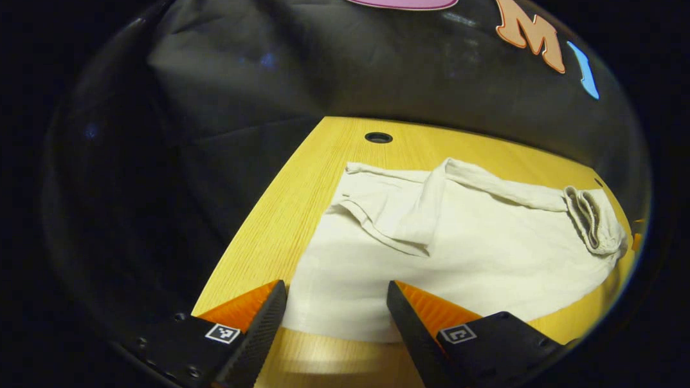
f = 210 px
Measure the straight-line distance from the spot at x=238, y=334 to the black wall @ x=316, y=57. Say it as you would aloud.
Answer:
forty-eight centimetres
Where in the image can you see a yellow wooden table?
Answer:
x=290, y=212
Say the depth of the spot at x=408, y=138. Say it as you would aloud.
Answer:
thirty-nine centimetres
